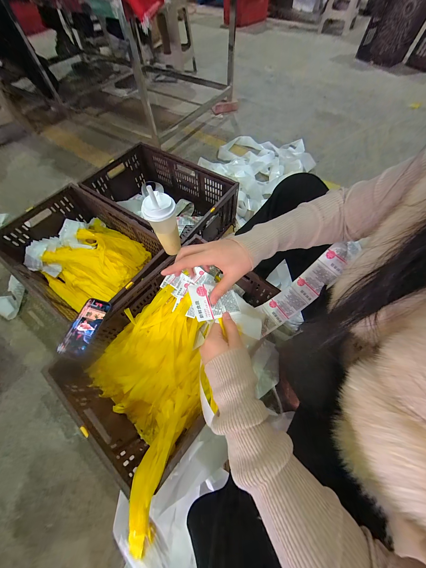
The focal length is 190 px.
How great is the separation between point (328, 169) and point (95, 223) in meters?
1.405

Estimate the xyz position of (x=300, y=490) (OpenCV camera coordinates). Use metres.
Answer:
(0.084, 0.198, 0.179)

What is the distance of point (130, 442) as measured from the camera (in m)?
0.541

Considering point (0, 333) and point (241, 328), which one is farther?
point (0, 333)

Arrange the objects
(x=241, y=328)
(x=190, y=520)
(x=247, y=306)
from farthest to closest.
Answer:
(x=190, y=520) → (x=247, y=306) → (x=241, y=328)

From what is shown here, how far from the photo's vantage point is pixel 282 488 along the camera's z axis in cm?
17.8

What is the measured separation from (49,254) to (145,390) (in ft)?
2.304

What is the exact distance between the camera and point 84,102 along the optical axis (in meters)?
1.735

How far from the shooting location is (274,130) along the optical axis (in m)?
1.381

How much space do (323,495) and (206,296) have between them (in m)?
0.251

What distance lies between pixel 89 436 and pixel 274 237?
586 millimetres

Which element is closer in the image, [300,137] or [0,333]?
[0,333]

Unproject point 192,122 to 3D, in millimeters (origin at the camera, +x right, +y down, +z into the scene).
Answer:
(-151, -1189, 1378)

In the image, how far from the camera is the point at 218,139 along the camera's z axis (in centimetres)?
139.6

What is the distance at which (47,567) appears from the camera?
1.585 feet

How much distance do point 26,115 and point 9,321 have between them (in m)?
1.618

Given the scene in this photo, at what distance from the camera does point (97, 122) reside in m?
1.334

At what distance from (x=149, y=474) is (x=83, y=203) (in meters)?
1.056

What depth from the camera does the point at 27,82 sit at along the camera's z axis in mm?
1600

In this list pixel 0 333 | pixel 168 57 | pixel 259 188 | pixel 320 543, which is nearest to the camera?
pixel 320 543

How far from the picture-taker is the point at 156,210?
1.520 feet

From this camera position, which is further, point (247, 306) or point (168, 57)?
point (168, 57)

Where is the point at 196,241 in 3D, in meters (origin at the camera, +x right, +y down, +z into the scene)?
(-0.060, -0.156, 0.683)
